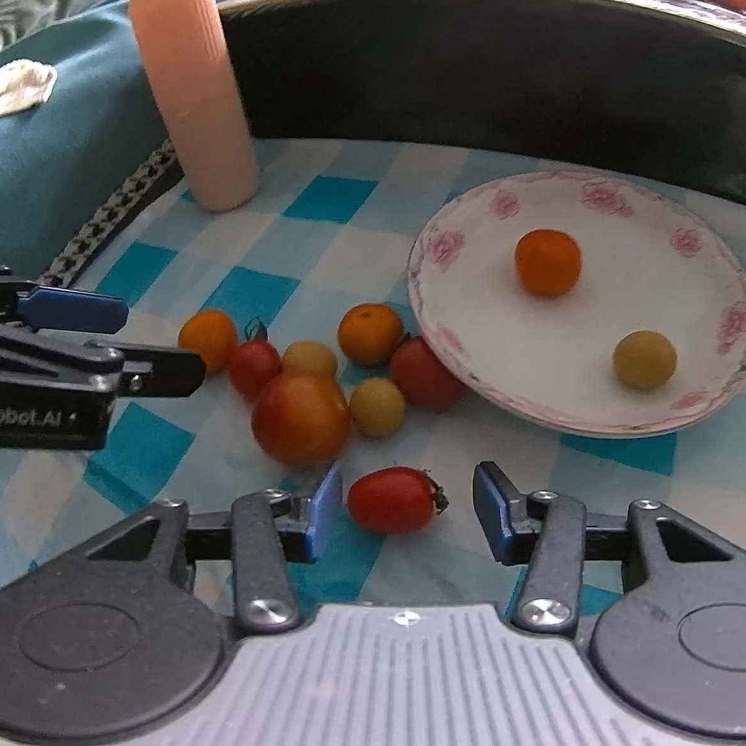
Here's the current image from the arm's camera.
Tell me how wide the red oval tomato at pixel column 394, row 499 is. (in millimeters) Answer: 31 mm
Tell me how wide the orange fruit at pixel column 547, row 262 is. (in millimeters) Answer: 35 mm
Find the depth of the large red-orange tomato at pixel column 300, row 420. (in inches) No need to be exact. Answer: 7 in
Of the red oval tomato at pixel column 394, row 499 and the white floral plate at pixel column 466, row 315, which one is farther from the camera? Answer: the white floral plate
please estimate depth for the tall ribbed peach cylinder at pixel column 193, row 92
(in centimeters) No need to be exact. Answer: 25 cm
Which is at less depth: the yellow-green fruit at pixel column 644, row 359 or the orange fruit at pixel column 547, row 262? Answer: the yellow-green fruit
